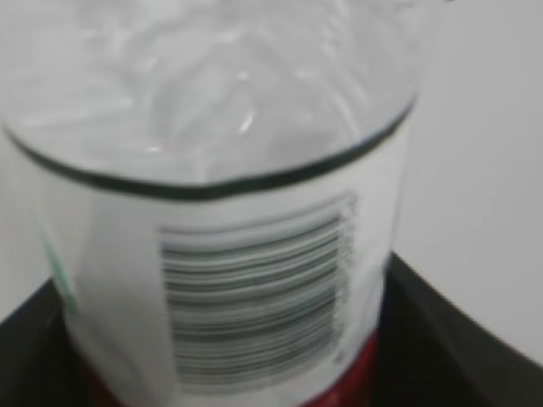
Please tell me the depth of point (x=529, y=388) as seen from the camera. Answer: Point (x=529, y=388) sits 7 cm from the camera.
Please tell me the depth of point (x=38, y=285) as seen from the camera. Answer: Point (x=38, y=285) sits 21 cm from the camera.
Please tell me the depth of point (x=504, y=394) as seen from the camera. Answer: Point (x=504, y=394) sits 7 cm from the camera.
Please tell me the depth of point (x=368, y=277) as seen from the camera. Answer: Point (x=368, y=277) sits 11 cm from the camera.
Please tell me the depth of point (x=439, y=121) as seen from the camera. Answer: Point (x=439, y=121) sits 30 cm from the camera.
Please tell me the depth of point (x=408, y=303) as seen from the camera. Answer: Point (x=408, y=303) sits 9 cm from the camera.
